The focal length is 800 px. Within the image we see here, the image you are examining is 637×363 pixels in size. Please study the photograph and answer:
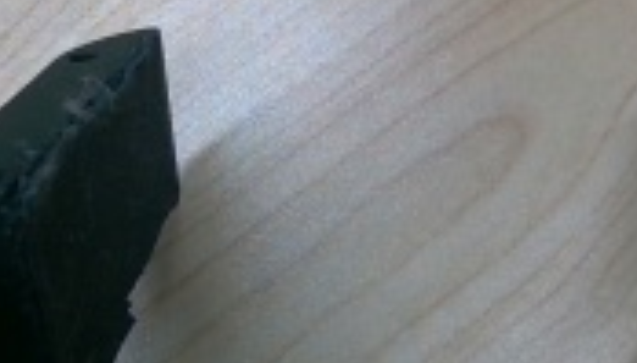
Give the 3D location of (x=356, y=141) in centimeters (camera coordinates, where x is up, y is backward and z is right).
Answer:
(0.5, -10.5, 0.5)

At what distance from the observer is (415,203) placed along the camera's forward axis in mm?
102

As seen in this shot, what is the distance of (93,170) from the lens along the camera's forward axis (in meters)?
0.077

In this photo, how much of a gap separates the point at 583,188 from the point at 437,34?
0.096ft

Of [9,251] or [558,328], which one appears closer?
[9,251]

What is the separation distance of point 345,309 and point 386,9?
42 millimetres

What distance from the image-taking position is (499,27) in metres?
0.109

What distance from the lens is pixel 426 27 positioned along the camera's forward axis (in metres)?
0.110

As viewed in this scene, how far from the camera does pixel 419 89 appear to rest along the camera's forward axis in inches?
4.19

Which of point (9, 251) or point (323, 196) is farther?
point (323, 196)

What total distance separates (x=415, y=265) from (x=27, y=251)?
48 millimetres

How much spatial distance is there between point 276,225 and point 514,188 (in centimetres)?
3.1

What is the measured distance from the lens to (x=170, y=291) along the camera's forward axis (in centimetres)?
10.1

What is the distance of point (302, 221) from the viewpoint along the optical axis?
102 millimetres

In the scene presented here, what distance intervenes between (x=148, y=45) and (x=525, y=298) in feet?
0.175

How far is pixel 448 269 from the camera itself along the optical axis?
3.88 inches

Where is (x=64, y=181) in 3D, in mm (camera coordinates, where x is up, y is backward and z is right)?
(0, -72, -22)

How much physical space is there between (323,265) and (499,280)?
0.071ft

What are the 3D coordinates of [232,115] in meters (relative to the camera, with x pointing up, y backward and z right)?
(0.009, -0.108, -0.011)

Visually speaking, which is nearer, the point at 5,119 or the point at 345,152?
the point at 5,119

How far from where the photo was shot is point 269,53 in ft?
0.361
